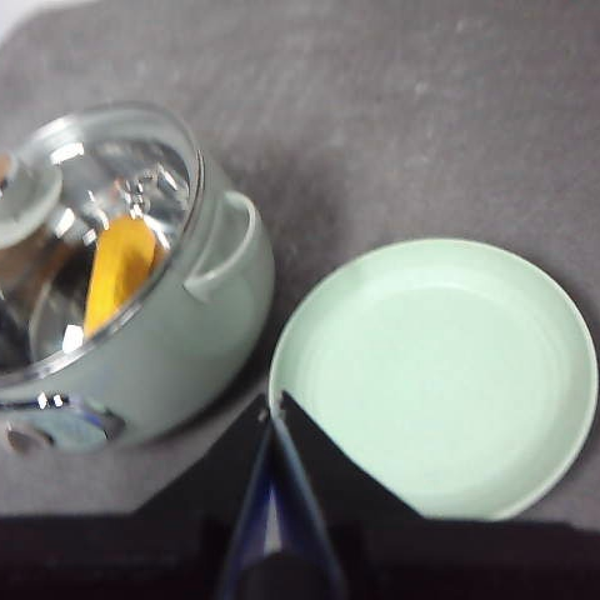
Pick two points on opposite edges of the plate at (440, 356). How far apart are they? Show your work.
Physical span ≈ 19.7 cm
Edge pixels: (327, 276), (572, 460)
Span in pixels = √((572 - 327)² + (460 - 276)²) = 306 px
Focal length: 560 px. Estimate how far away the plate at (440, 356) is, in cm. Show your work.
Distance = focal length · physical span / span in pixels = 560 · 19.7 / 306 = 36.1 cm
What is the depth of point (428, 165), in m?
0.472
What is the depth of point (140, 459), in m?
0.439
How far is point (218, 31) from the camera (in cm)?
73.4
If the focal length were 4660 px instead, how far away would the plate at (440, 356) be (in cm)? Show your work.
Distance = focal length · physical span / span in pixels = 4660 · 19.7 / 306 = 300.0 cm
